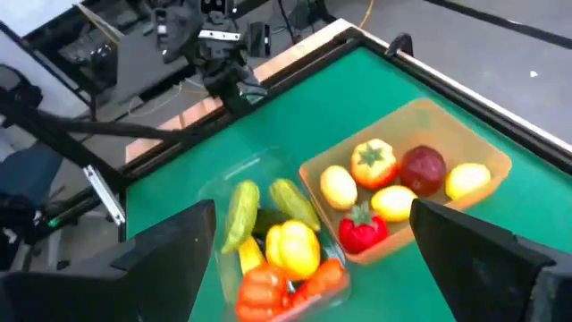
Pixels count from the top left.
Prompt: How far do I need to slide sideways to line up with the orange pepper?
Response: 4.6 cm left

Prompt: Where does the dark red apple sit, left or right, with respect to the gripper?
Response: Right

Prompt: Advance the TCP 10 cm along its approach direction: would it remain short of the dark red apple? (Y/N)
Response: Y

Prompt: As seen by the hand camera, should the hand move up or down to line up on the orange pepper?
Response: Down

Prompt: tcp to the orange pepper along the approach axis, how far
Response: Approx. 17.6 cm

